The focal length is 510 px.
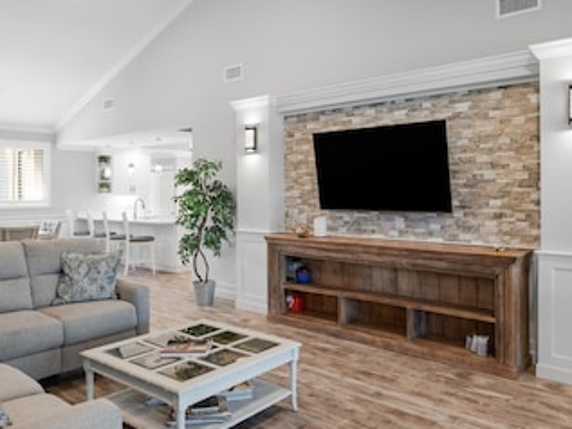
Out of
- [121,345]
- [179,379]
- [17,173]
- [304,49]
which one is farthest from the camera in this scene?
[17,173]

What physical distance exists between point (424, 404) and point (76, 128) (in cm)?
799

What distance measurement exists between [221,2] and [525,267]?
456cm

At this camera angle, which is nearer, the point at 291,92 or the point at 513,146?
the point at 513,146

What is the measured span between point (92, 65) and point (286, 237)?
452 centimetres

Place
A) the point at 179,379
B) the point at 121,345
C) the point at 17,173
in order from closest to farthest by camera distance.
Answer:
the point at 179,379 < the point at 121,345 < the point at 17,173

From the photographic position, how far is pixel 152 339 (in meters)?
3.37

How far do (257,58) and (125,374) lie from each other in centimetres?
404

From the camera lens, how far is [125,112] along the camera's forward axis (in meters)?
7.86

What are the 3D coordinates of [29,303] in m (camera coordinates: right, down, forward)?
(-2.00, 0.69, 4.05)

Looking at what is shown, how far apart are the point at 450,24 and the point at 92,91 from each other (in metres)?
6.33

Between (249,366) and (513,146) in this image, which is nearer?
(249,366)

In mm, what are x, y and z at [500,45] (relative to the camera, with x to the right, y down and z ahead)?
(1743, -1376, 4039)

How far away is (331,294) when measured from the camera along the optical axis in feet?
16.6

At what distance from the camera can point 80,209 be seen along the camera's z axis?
33.3ft

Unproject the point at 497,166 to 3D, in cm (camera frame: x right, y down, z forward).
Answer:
(175, -41, 419)

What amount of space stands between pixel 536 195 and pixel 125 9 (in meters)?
5.23

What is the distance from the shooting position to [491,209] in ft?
13.9

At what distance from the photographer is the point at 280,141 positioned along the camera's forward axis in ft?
18.8

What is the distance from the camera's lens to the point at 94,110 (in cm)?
865

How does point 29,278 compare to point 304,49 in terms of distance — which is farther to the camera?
point 304,49

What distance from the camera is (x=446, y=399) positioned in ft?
11.3

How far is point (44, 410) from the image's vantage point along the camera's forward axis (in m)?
2.32
